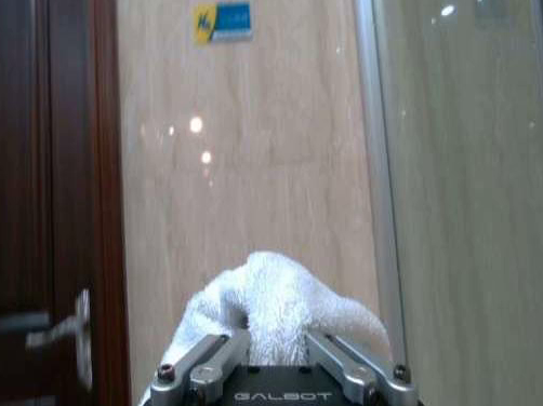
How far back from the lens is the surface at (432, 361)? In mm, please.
607
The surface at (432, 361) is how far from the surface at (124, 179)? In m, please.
0.627
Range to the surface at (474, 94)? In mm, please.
511
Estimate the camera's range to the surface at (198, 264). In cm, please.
70.1
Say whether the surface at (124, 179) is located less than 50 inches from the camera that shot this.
yes
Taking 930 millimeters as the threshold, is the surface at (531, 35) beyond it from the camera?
no
